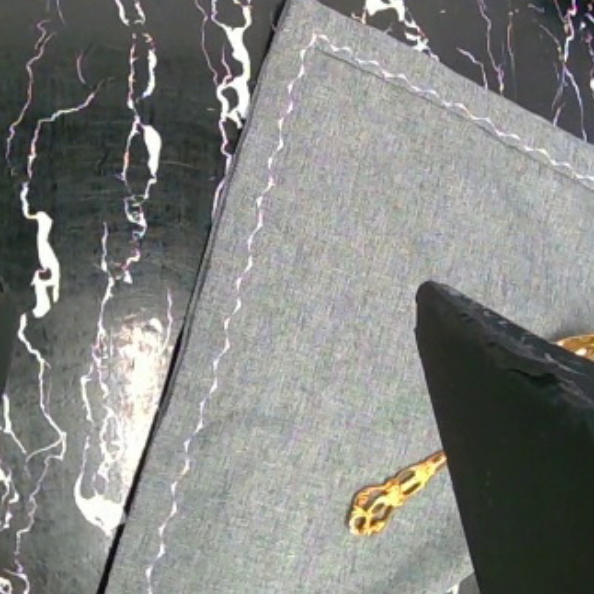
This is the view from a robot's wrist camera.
the cloth at (x=387, y=177) sideways distance from gripper (mm): right by 96
fingertip advance needed to reach the cloth at (x=387, y=177) (mm): 210
